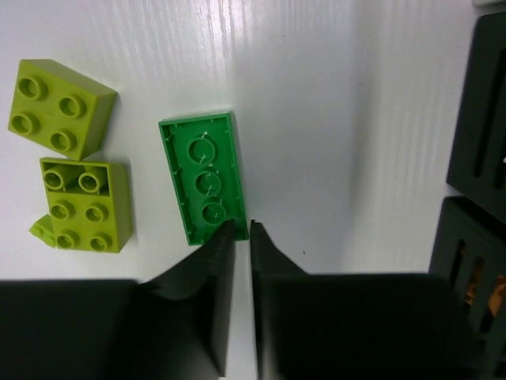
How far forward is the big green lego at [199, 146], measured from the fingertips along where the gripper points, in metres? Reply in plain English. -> Along where the gripper points, the separation between its tips and the big green lego at [199, 146] is 0.027 m.
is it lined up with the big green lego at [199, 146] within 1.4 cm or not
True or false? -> false
